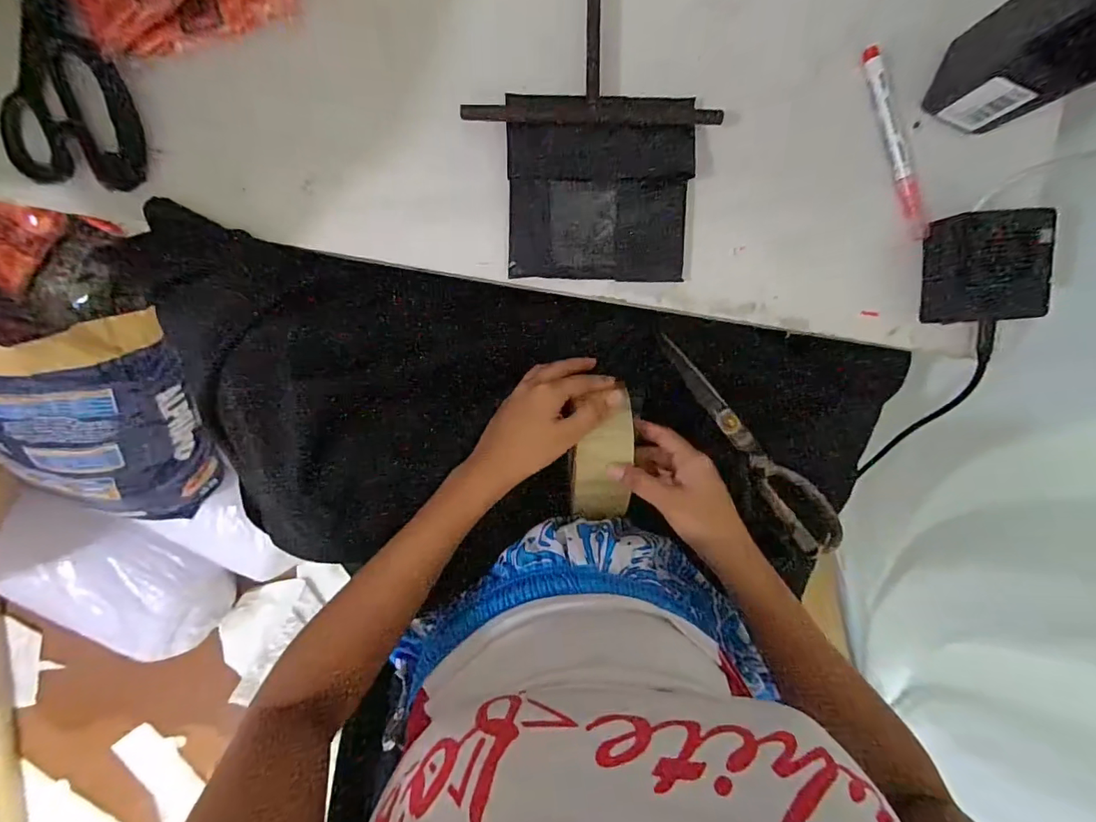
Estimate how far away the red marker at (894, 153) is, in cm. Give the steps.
Edge pixels: (868, 46), (921, 238)
Actual size parallel to the image plane ~ 14.7 cm
Size in pixels = sqrt((921 - 868)**2 + (238 - 46)**2) = 199 px
Focal length ~ 480 px
Distance from the camera = focal length * actual size / size in pixels = 480 * 14.7 / 199 = 35.5 cm
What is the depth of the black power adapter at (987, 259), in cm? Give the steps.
Edge pixels: (922, 266), (1052, 266)
Actual size parallel to the image plane ~ 9.7 cm
Size in pixels = 1052 - 922 = 130 px
Distance from the camera = focal length * actual size / size in pixels = 480 * 9.7 / 130 = 35.8 cm
